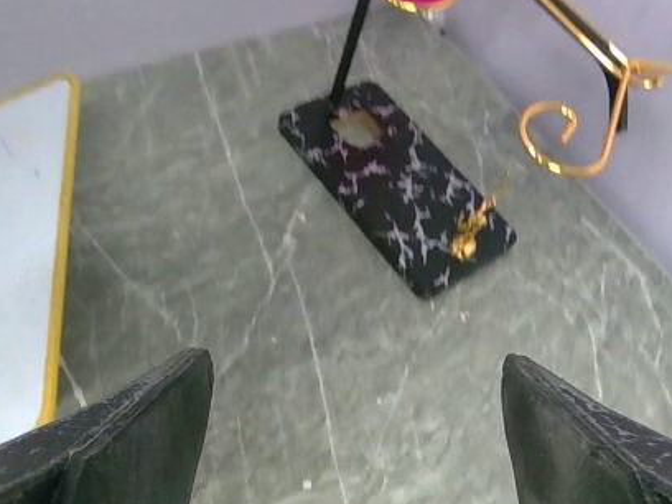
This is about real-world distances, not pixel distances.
Distance of the point at [287, 422] relative to the point at [577, 308]?

13.1 inches.

Depth to the point at [471, 366], please.

23.6 inches.

Which is nearest the camera out of the point at [312, 285] and the point at [48, 126]?

The point at [48, 126].

Of the point at [577, 308] and the point at [287, 422], which has the smaller depth?

The point at [287, 422].

Is the point at [565, 318] in excess of 32 inches from the lens?

No.

Can you estimate how far the point at [565, 318] is from the point at [112, 182]?

18.6 inches.

Give the depth of the point at [112, 182] relative to the camera.

24.9 inches.

